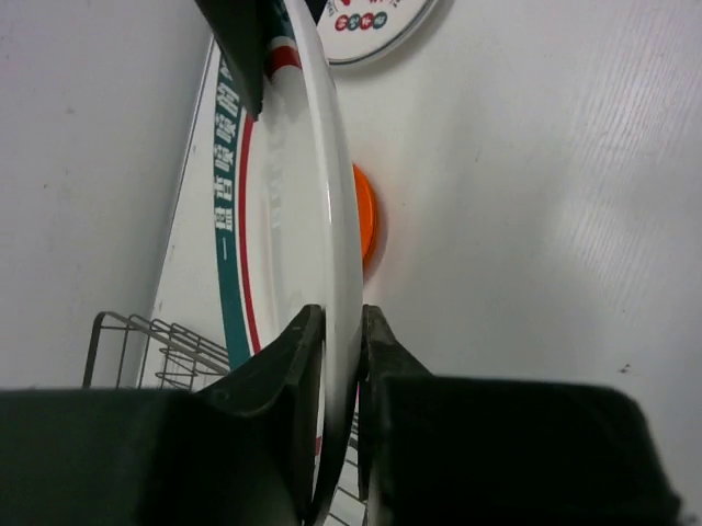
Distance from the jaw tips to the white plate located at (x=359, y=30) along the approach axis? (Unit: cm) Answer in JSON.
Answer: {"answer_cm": 40.5}
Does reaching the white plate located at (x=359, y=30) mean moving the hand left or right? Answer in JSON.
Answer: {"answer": "right"}
